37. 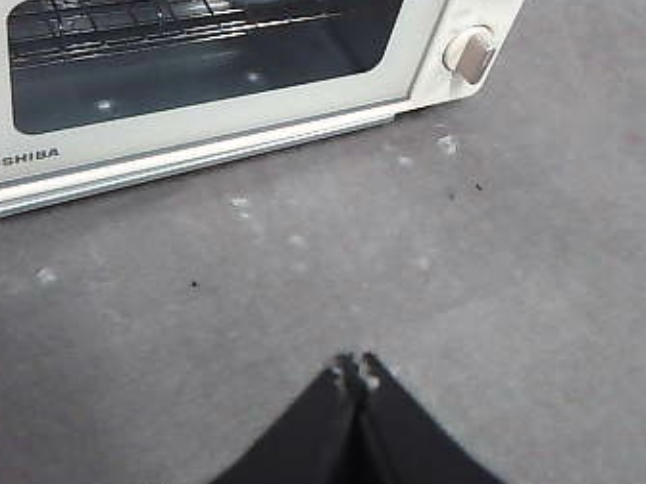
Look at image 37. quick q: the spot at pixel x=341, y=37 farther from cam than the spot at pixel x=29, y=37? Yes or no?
yes
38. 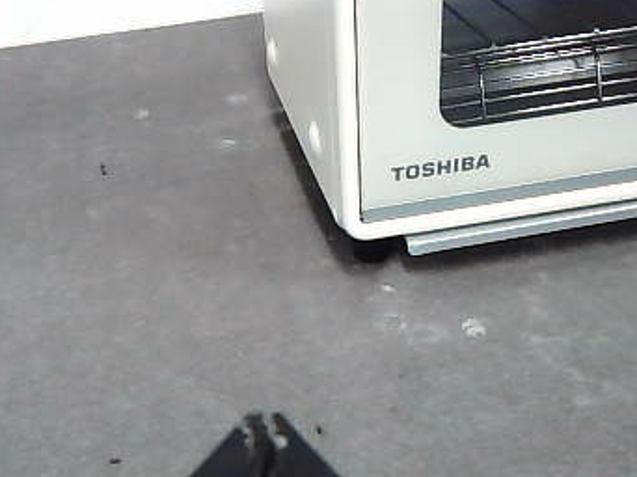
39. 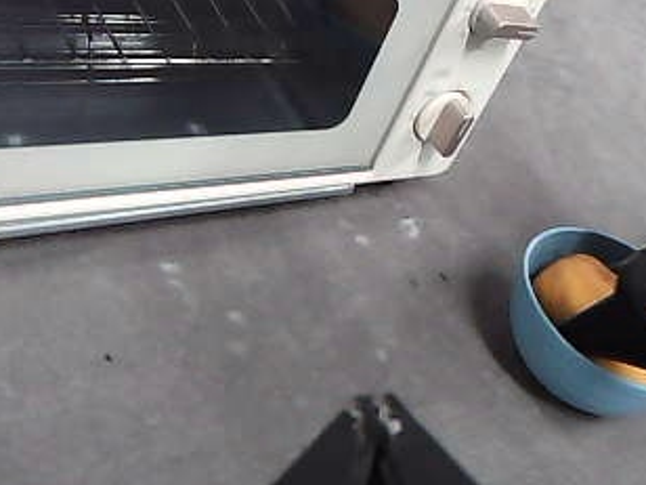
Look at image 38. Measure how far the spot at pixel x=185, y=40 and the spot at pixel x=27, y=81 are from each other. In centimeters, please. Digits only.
13.5
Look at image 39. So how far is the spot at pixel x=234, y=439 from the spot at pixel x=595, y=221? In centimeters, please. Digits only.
35.1
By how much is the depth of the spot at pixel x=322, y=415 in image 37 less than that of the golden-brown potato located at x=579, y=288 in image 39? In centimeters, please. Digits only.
41.9
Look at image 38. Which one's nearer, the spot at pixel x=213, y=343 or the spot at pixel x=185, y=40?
spot at pixel x=213, y=343
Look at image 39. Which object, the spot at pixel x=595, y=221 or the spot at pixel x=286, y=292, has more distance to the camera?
spot at pixel x=595, y=221
